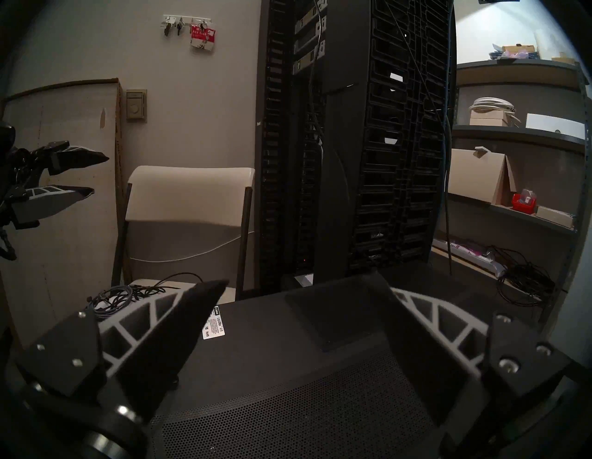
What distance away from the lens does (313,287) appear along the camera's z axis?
0.436 meters

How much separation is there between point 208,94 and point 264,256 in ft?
2.682

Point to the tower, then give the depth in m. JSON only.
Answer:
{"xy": [288, 400], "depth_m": 0.219}

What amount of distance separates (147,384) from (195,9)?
1307 mm

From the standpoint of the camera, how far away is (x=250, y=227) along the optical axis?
4.005 feet

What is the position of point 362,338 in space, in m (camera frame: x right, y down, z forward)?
(0.102, 0.167, 0.313)

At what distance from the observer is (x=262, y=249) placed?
1149mm

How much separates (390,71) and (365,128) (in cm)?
13.5

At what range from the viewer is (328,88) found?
19.19 inches

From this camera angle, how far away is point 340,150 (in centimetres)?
48.1

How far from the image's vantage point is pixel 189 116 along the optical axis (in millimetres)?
951

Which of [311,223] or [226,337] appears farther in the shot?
[311,223]

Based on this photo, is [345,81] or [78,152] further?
[345,81]

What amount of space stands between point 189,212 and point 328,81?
0.621 m

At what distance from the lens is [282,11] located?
836 mm

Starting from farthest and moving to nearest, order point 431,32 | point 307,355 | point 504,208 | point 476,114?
point 476,114 → point 504,208 → point 431,32 → point 307,355

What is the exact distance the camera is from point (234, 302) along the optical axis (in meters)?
0.376

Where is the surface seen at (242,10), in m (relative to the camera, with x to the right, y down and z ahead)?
(-0.234, -1.003, 0.889)
